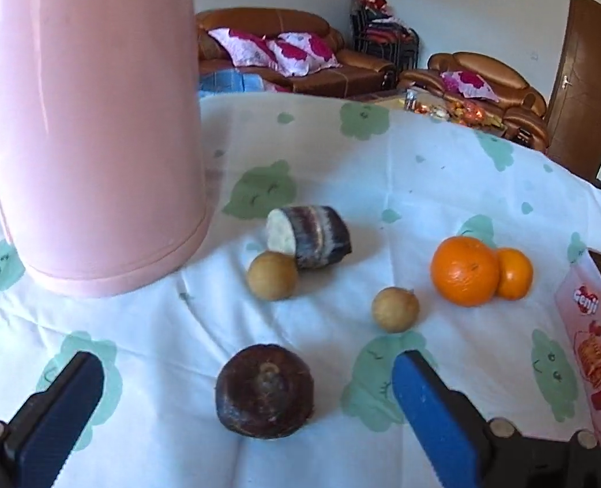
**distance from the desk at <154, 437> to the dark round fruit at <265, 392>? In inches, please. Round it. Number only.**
2

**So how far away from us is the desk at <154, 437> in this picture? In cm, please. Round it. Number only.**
12

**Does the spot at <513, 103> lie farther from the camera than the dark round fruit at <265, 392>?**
Yes.

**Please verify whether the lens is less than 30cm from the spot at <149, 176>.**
Yes.

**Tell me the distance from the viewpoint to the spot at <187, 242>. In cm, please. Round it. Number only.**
20

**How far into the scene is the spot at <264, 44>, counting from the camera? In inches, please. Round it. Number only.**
87

